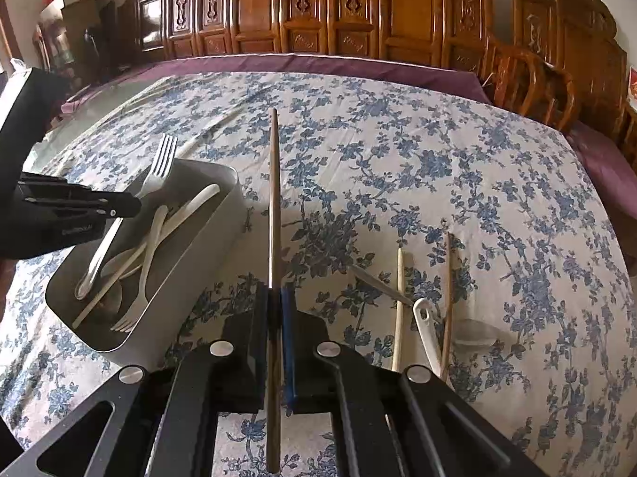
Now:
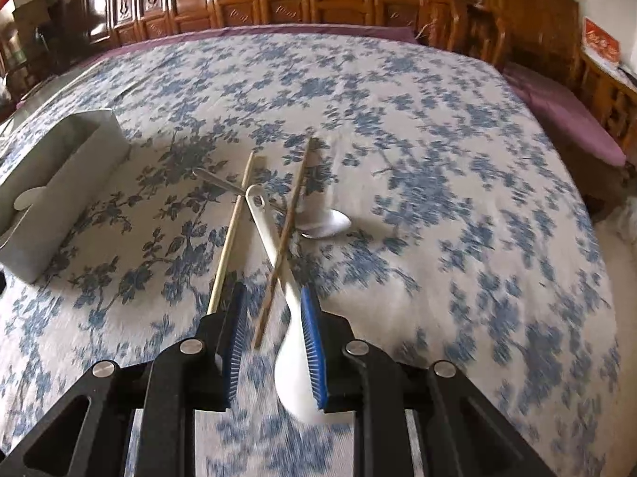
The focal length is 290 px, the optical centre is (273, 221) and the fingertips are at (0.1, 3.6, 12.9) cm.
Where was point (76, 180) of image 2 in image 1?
[201, 261]
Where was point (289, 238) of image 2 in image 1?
[448, 351]
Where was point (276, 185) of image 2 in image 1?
[428, 290]
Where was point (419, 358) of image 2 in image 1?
[524, 440]
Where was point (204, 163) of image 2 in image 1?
[349, 253]
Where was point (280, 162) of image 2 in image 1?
[427, 261]
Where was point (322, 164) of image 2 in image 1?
[462, 266]
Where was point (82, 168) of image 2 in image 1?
[209, 246]
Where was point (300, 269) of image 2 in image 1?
[456, 378]
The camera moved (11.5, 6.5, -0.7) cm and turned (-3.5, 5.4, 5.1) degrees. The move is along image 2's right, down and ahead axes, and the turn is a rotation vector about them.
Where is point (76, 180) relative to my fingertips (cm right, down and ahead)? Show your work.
Same point in image 1: (201, 261)
Lens distortion: too large to triangulate
Estimated depth ≈ 23.7 cm
Right of the camera ≈ -19.6 cm
Down from the camera ≈ -4.0 cm
From the fingertips = (right, down, depth) − fingertips = (-19.6, -4.0, 23.7) − (0.1, 3.6, 12.9) = (-19.7, -7.6, 10.8) cm
Would closing now pinch that exact spot? no
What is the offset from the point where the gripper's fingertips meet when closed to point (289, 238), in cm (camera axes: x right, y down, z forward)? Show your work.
Same point in image 1: (448, 351)
Lens distortion: too large to triangulate
Estimated depth ≈ 20.9 cm
Right of the camera = (x − centre x) × depth / focal length = (289 − 273) × 20.9 / 290 = 1.2 cm
Down from the camera = (y − centre y) × depth / focal length = (238 − 221) × 20.9 / 290 = 1.2 cm
From the fingertips = (right, down, depth) − fingertips = (1.2, 1.2, 20.9) − (0.1, 3.6, 12.9) = (1.1, -2.4, 8.0) cm
Would closing now pinch that exact spot? no
